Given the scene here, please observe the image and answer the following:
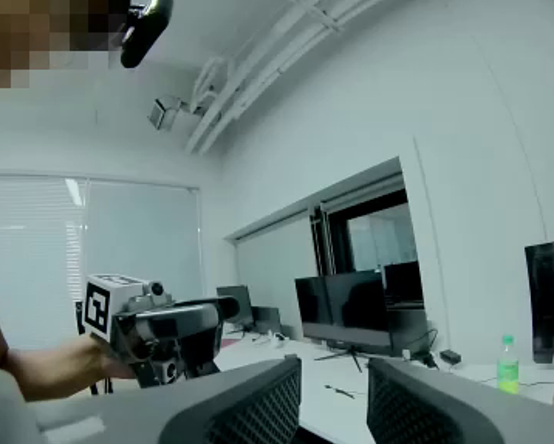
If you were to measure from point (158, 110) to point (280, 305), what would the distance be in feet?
7.904

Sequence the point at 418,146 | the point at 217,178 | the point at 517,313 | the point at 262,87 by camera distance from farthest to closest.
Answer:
the point at 217,178
the point at 262,87
the point at 418,146
the point at 517,313

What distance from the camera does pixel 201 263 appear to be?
8.581 feet

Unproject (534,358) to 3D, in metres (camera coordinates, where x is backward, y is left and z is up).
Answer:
(-0.428, -0.898, -0.475)

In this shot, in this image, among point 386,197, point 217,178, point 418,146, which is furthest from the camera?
point 217,178

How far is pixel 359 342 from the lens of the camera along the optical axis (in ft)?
3.194

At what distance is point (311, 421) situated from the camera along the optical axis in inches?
23.61

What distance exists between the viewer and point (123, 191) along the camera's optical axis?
2411 mm

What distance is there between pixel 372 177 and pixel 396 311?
80.4cm

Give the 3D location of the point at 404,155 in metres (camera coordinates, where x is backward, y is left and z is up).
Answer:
(-1.071, -0.634, 0.359)

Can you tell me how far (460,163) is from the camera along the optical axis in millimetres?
845

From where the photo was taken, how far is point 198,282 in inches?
100.61

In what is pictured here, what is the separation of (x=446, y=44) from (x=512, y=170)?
810 mm

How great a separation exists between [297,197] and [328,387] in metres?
1.275

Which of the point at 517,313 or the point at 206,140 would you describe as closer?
the point at 517,313

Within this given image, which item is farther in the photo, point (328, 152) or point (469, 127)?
point (328, 152)

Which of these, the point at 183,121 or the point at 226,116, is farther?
the point at 183,121

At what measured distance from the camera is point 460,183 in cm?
83.8

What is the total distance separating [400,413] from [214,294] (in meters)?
2.726

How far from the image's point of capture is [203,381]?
80mm

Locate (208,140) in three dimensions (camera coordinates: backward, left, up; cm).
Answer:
(-263.6, 78.2, 91.3)

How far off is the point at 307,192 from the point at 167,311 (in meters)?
1.483

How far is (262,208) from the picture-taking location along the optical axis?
7.012ft
